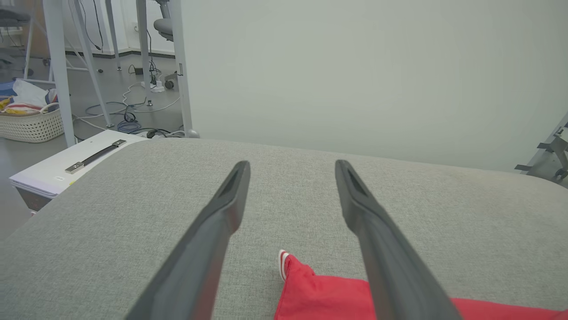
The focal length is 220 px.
the spot at (111, 50) vs the spot at (58, 122) closest	The spot at (58, 122).
closer to camera (the spot at (117, 252) vs the spot at (157, 91))	The spot at (117, 252).
the spot at (78, 290) z distance from camera	19.5 cm.
which farther the spot at (259, 218) vs the spot at (101, 115)	The spot at (101, 115).
the spot at (78, 290) / the spot at (259, 218) distance	19.7 cm.
distance the spot at (117, 252) to the spot at (101, 115)	144.8 cm.
the spot at (58, 122) ↔ the spot at (111, 50) distance	198.2 cm.
